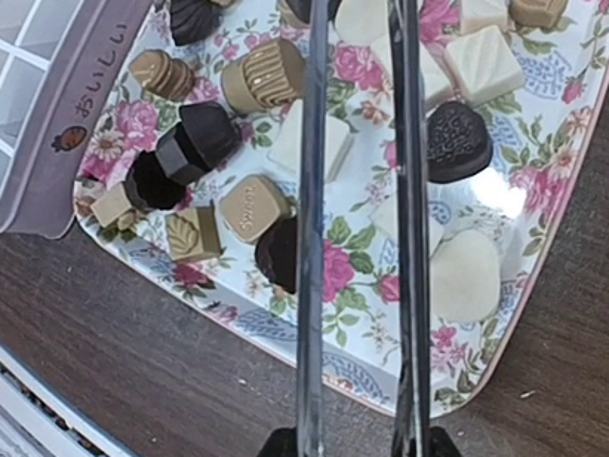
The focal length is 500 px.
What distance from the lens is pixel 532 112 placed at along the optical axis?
7.27 inches

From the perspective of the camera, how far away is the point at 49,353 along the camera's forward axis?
0.271m

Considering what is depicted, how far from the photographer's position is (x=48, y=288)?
0.273 meters

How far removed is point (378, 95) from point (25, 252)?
0.230 m

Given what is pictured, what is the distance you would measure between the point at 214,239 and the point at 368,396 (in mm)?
95

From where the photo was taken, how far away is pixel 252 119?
225 mm

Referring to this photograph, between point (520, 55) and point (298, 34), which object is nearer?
point (520, 55)

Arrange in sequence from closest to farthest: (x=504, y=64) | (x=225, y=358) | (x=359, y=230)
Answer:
(x=504, y=64)
(x=359, y=230)
(x=225, y=358)

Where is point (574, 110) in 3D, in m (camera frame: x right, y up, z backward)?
(0.104, 0.044, -0.172)

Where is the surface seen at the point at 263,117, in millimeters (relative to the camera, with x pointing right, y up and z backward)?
(-19, 49, -223)

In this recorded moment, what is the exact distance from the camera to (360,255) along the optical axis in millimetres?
205

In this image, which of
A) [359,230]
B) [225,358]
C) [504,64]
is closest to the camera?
[504,64]

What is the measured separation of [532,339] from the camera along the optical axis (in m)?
0.186

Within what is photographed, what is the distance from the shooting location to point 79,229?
266 mm

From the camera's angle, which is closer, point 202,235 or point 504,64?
point 504,64

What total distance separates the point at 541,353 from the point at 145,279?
18.8 cm

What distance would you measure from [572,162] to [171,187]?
0.170 metres

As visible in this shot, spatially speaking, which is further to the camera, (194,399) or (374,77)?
(194,399)

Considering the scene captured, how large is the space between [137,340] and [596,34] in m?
0.258

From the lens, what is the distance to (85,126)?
245mm

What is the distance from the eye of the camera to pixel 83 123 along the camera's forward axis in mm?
243

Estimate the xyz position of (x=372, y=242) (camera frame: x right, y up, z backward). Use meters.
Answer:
(0.028, -0.006, -0.204)

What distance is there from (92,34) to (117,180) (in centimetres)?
7.5
